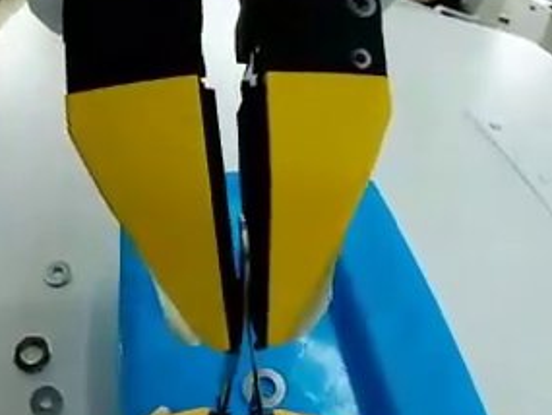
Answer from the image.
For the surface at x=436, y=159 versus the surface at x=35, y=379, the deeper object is the surface at x=436, y=159.
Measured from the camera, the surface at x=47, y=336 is 168 millimeters away.
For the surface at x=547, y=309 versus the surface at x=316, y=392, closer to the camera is the surface at x=316, y=392.
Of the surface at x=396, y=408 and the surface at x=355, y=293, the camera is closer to the surface at x=396, y=408.
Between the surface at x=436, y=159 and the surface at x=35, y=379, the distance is 327 millimeters.
